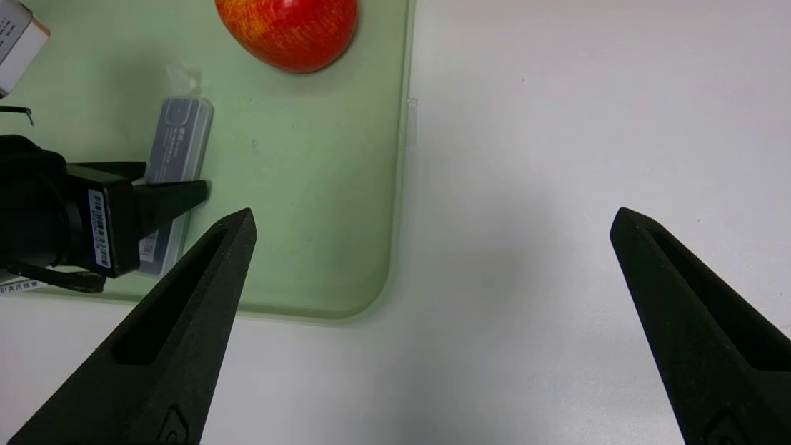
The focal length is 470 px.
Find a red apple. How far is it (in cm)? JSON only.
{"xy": [289, 18], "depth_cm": 24.8}
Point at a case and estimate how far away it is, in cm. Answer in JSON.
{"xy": [177, 137], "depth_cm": 31.5}
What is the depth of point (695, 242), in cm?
23.1
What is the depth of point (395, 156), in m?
0.283
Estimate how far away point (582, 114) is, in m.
0.257
